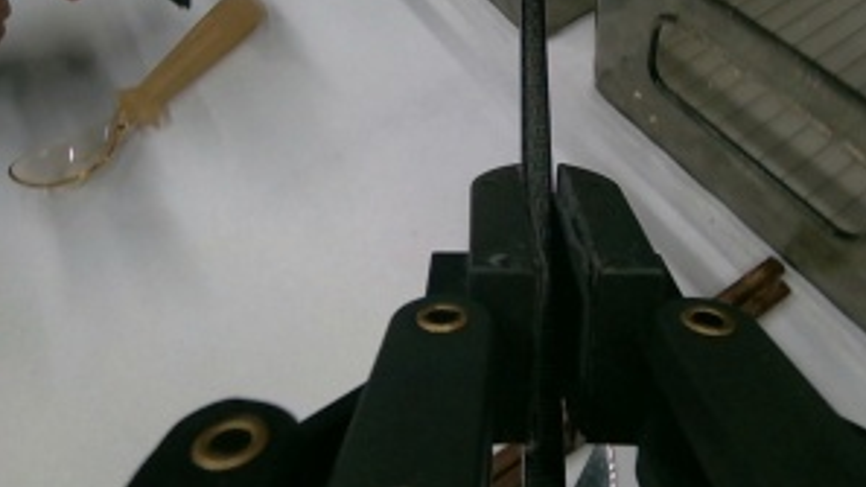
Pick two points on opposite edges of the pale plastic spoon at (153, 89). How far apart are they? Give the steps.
Actual span ~ 12.4 cm
Endpoints: (33, 186), (261, 3)
Apparent span = sqrt((261 - 33)**2 + (186 - 3)**2) = 292 px
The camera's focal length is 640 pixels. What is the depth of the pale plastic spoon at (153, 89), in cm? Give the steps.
Distance = focal length * actual span / apparent span = 640 * 12.4 / 292 = 27.2 cm
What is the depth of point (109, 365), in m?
0.218
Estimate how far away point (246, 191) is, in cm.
25.4
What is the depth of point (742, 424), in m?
0.053
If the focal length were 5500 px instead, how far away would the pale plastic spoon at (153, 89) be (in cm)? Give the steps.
Distance = focal length * actual span / apparent span = 5500 * 12.4 / 292 = 233.6 cm
